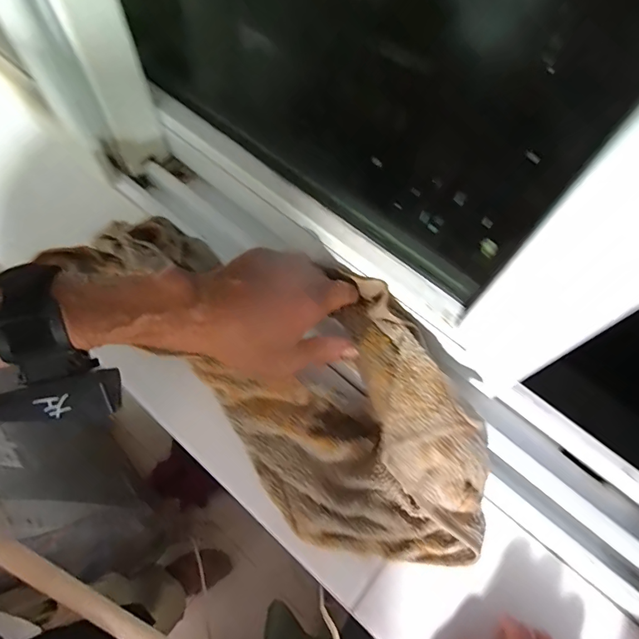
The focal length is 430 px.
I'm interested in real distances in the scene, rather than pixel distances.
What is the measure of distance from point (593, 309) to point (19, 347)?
311 mm

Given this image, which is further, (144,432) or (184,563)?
(144,432)

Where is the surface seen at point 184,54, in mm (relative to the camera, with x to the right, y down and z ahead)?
(-114, -225, 362)

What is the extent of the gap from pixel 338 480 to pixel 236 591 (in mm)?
1008

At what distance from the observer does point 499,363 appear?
0.30m

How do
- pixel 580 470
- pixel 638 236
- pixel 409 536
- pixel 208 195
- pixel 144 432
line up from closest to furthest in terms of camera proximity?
pixel 638 236 < pixel 409 536 < pixel 580 470 < pixel 208 195 < pixel 144 432

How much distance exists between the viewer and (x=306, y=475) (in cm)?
29.9

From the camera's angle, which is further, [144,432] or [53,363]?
[144,432]

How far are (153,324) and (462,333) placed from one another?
207 mm

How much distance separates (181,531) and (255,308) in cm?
103.4

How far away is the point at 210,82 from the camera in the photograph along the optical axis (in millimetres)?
396

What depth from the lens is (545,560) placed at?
0.31 m

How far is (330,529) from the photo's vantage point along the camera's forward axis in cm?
29.5

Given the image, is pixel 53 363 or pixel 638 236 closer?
pixel 638 236

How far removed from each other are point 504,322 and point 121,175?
13.99 inches

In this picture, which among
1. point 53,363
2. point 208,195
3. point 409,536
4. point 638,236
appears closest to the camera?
point 638,236

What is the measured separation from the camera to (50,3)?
0.27 meters

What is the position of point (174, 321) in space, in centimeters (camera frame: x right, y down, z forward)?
(-9.0, 0.1, 26.4)

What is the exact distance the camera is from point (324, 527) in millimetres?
295

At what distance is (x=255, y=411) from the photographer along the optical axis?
316mm

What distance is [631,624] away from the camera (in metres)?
0.29

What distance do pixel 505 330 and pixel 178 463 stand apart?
1055 mm

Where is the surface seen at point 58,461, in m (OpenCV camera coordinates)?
(-0.473, 0.257, 0.775)
